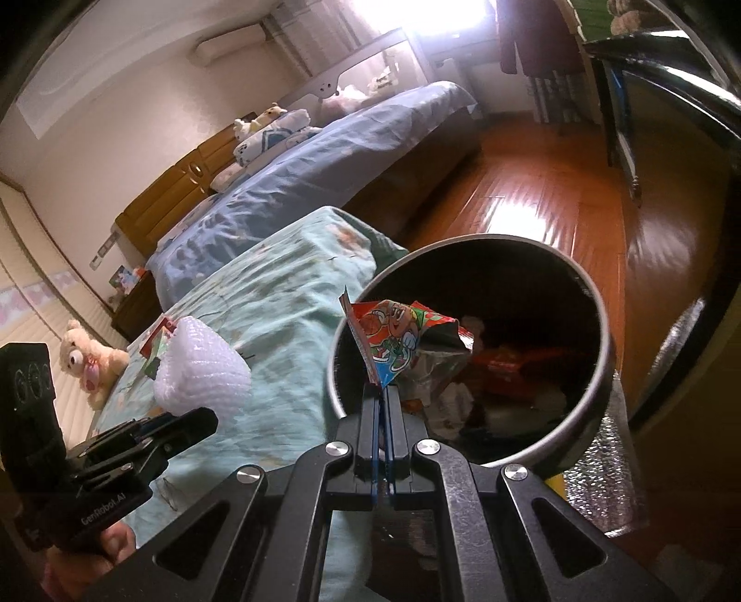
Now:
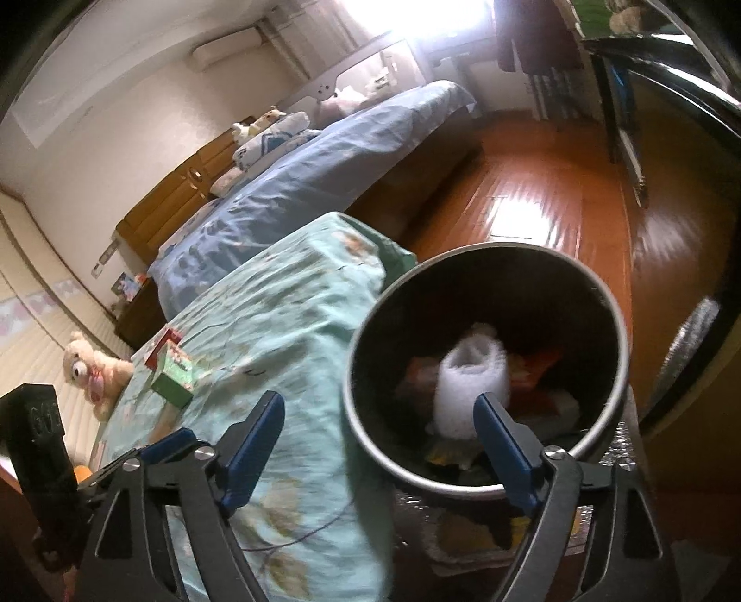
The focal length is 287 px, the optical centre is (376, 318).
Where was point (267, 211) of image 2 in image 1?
[264, 206]
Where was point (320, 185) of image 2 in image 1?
[318, 181]
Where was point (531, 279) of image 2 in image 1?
[517, 270]
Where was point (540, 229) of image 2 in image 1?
[536, 229]
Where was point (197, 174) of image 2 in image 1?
[197, 169]
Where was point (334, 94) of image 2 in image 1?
[335, 92]
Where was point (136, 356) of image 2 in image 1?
[131, 347]
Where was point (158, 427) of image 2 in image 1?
[150, 411]
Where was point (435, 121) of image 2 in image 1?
[435, 120]
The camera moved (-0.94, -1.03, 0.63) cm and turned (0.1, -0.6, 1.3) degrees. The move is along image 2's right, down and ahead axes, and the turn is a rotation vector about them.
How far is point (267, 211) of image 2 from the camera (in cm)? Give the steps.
Match in image 1: (264, 206)
Lens distortion: too large to triangulate
Depth by eye ≈ 68.7 cm
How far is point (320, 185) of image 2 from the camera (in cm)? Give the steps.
Match in image 1: (318, 181)
Lens distortion: too large to triangulate
Depth by eye ≈ 76.8 cm
